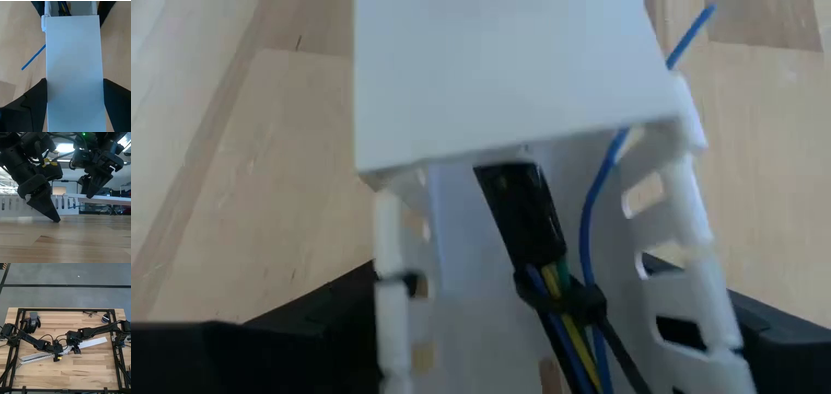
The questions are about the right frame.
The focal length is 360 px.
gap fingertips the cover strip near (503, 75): 6.1 cm
